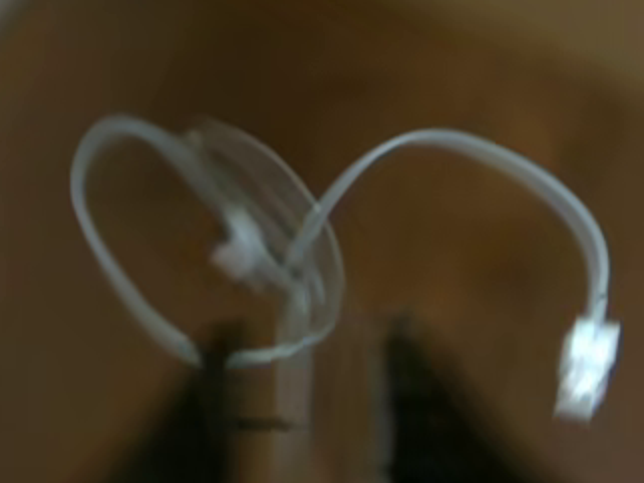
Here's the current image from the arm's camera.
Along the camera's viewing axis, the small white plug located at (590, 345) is 27.9 cm out.
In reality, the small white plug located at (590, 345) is 1.9 cm wide.
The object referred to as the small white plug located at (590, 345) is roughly 4.2 cm long.
